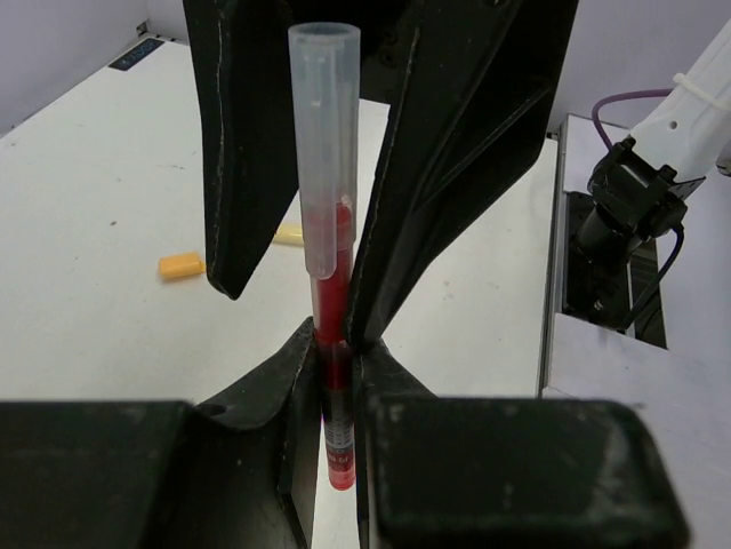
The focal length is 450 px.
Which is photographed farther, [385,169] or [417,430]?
[385,169]

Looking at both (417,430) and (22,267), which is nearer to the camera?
(417,430)

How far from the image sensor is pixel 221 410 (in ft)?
0.24

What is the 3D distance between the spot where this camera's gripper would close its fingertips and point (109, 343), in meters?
0.35

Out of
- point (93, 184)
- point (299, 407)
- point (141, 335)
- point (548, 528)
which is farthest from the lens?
point (93, 184)

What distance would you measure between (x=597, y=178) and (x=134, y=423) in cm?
50.0

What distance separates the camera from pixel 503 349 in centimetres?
44.6

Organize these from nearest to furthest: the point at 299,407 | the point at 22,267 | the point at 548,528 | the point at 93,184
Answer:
1. the point at 548,528
2. the point at 299,407
3. the point at 22,267
4. the point at 93,184

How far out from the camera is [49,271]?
17.83 inches

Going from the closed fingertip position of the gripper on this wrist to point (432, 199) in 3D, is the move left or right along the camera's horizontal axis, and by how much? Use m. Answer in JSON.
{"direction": "right", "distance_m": 0.023}

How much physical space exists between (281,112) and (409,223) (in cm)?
5.0

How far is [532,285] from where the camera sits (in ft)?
1.64

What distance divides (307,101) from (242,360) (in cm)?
36.7

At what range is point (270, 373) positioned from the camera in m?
0.10

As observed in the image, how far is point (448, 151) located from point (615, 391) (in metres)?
0.42

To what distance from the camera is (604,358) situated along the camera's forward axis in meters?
0.45

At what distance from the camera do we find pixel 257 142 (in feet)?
0.37

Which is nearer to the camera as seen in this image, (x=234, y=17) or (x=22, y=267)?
(x=234, y=17)

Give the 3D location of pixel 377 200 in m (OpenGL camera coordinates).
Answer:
(0.004, 0.016, -0.093)

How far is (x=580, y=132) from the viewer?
67.9 centimetres

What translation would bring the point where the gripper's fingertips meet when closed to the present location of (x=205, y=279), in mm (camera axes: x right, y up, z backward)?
(-152, 16, -315)

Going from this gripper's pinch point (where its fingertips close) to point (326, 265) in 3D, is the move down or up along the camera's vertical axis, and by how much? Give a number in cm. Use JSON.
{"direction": "up", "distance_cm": 2.0}

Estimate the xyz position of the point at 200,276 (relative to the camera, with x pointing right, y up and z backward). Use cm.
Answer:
(-16.3, 0.3, -46.6)

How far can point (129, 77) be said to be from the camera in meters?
0.67

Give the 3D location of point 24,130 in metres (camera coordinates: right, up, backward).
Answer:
(-0.434, 0.193, -0.579)

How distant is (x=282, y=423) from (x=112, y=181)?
0.57 m

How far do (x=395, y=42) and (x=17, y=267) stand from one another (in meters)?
0.49
